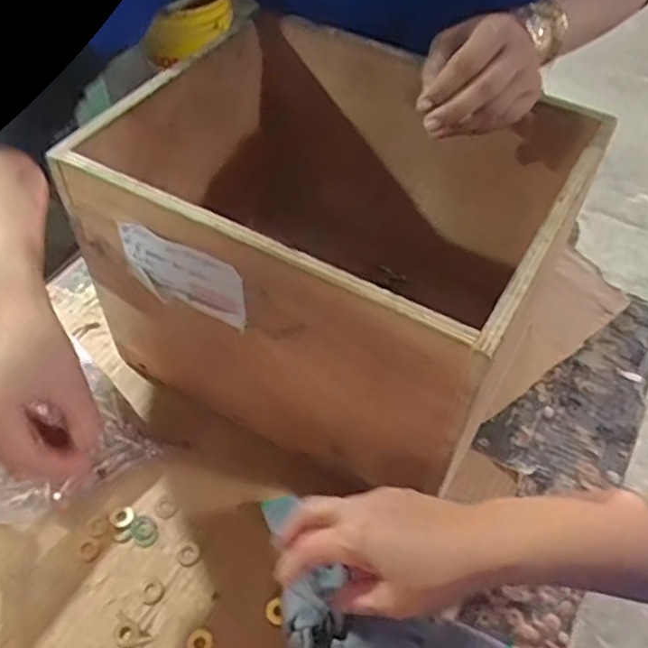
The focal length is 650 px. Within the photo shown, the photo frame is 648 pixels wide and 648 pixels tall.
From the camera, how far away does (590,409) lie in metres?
0.612

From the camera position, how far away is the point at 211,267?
434mm

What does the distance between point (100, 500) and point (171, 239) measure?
24.0 cm

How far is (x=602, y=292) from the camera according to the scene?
697mm

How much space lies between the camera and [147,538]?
1.712 ft

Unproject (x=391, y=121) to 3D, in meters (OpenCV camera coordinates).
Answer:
(0.060, -0.182, 0.585)

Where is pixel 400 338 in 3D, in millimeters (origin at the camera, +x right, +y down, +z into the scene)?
(44, 8, 374)

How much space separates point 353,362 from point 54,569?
0.295 m

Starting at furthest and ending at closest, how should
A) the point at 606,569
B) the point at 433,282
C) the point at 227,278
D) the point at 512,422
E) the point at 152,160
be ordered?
1. the point at 433,282
2. the point at 512,422
3. the point at 152,160
4. the point at 227,278
5. the point at 606,569

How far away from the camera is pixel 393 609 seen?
38.3cm

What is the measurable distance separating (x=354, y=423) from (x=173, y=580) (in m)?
0.186

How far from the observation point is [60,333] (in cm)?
41.6

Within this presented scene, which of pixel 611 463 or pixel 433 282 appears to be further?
pixel 433 282

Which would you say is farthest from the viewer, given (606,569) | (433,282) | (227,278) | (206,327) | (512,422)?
(433,282)

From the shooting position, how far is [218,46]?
1.818 feet

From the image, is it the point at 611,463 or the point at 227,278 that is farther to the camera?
the point at 611,463

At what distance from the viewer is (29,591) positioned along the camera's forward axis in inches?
19.59

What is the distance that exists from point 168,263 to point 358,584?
245mm

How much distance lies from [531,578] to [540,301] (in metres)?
0.367

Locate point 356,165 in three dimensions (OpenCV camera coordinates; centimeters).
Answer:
(3.2, -15.7, 64.3)

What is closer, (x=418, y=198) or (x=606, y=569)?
(x=606, y=569)

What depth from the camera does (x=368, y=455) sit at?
0.497 m

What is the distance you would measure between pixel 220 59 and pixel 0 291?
10.98 inches
